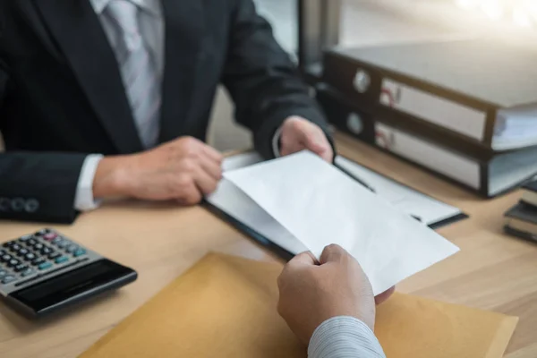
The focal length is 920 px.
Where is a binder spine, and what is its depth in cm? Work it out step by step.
Location: (413, 101)
Opposite edges: (325, 67), (493, 130)
Span in pixels = sqrt((493 - 325)^2 + (130 - 67)^2) = 179 px
Physical span ≈ 23.1 cm
Distance = focal length * physical span / span in pixels = 920 * 23.1 / 179 = 118.7 cm
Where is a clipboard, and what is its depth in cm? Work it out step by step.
Location: (279, 248)
Opposite edges: (206, 207), (465, 214)
Span in pixels = sqrt((465 - 206)^2 + (214 - 207)^2) = 259 px
Physical span ≈ 28.9 cm
Distance = focal length * physical span / span in pixels = 920 * 28.9 / 259 = 102.7 cm
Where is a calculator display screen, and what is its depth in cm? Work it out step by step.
Location: (70, 285)
Opposite edges: (17, 300), (130, 268)
Span in pixels = sqrt((130 - 17)^2 + (300 - 268)^2) = 117 px
Physical span ≈ 11.4 cm
Distance = focal length * physical span / span in pixels = 920 * 11.4 / 117 = 89.6 cm
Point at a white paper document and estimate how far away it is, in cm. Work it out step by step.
Location: (329, 216)
Opposite edges: (224, 174), (442, 259)
Span in pixels = sqrt((442 - 224)^2 + (259 - 174)^2) = 234 px
Physical span ≈ 24.6 cm
Distance = focal length * physical span / span in pixels = 920 * 24.6 / 234 = 96.7 cm
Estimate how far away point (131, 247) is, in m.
0.989
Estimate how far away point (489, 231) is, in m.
1.015
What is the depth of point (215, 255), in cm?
96.5
